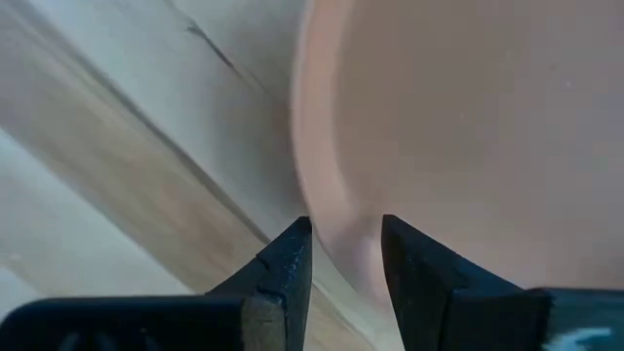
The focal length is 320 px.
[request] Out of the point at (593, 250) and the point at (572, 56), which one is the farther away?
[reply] the point at (593, 250)
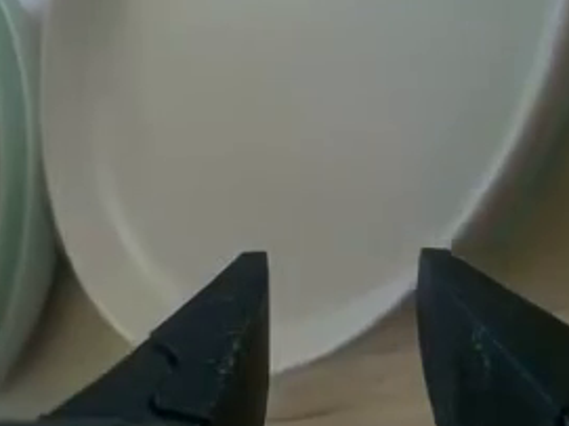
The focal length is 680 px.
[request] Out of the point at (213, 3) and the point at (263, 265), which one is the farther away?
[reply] the point at (213, 3)
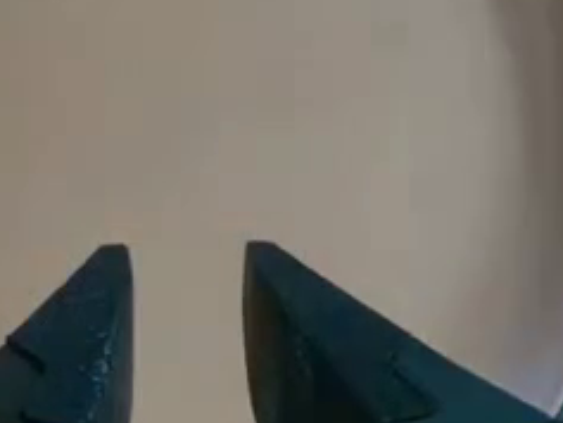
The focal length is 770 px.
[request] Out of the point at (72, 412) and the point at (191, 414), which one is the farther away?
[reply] the point at (191, 414)
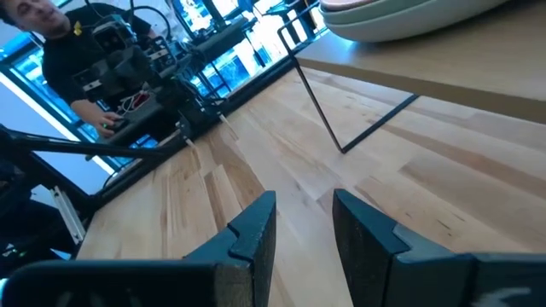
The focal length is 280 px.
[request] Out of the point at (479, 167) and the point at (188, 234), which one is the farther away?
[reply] the point at (188, 234)
